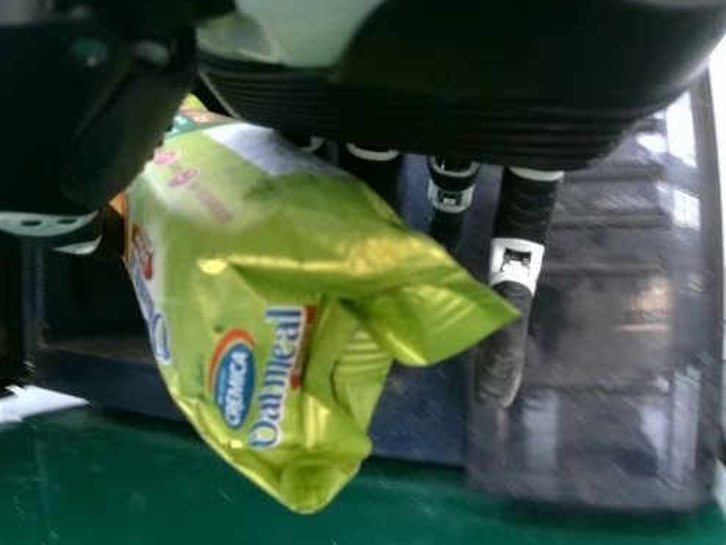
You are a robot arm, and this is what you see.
Can you tell how far point [690, 170] is from the camera? Use a full sentence.
Along the camera's viewing axis, point [690, 170] is 16.5 cm out.

What's the range from the camera to point [484, 544]? Use a full sentence.
The distance from the camera to point [484, 544] is 17.2 cm.

depth from camera for point [56, 519]
Use a full sentence.
Looking through the camera, point [56, 519] is about 18.1 cm away.

What's the spatial distance between point [625, 541] and point [484, 544]? Use a full sentence.
In the real scene, point [625, 541] and point [484, 544] are separated by 5.1 cm, point to point.

